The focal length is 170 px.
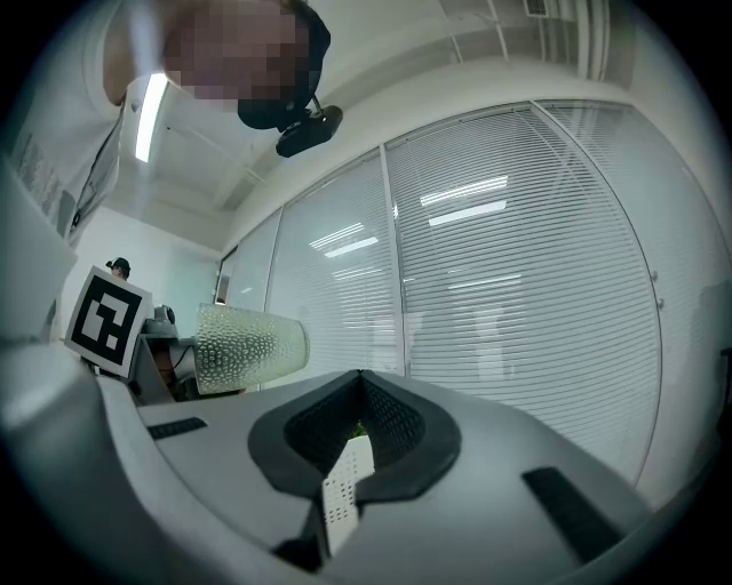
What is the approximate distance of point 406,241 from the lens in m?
0.763

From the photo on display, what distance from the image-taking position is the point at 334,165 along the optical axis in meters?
1.264

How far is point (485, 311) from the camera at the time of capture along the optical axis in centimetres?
53.7

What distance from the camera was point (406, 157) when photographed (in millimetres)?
890

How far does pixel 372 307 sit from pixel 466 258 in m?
0.444

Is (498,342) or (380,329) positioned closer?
(498,342)

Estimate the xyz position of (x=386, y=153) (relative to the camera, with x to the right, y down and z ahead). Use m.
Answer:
(0.135, -0.909, 0.981)

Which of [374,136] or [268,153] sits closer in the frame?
[374,136]

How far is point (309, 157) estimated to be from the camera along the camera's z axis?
161.4 cm

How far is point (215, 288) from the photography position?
2410 mm

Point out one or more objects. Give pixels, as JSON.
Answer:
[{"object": "cup", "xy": [247, 350]}, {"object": "basket", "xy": [342, 490]}]

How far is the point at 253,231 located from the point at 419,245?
2062 millimetres

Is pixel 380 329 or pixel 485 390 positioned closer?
pixel 485 390

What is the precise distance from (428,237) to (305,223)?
94.4cm

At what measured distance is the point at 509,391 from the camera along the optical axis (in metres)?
0.429

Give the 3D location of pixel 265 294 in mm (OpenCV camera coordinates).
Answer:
(-816, 43, 1298)

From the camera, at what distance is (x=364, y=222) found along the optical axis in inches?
36.52

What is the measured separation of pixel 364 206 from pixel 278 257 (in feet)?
2.748
